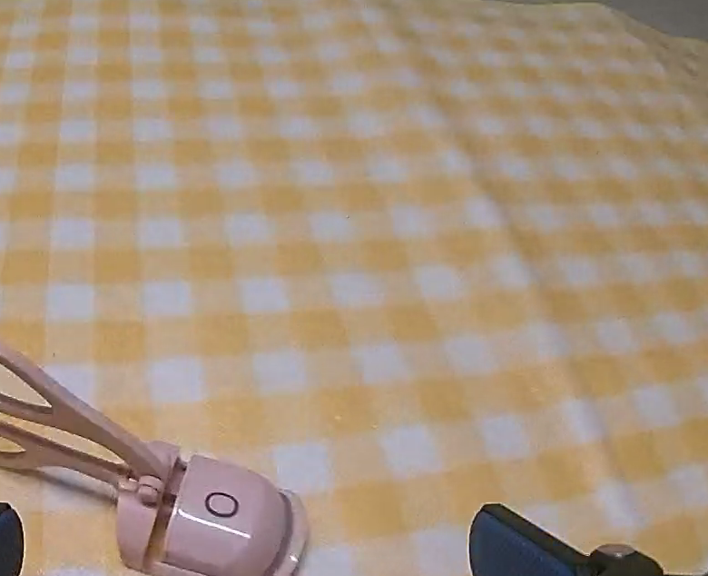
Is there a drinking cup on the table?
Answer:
No, there isn't.
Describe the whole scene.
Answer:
A surface is covered with a yellow and white checked cloth that has a few soft creases. A pink eyelash curler with looped handles lies at the lower left, and the dark gripper fingers show at the bottom edge. The rest of the cloth is empty.
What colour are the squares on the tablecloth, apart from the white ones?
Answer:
Yellow
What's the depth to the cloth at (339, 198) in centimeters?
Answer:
32.5
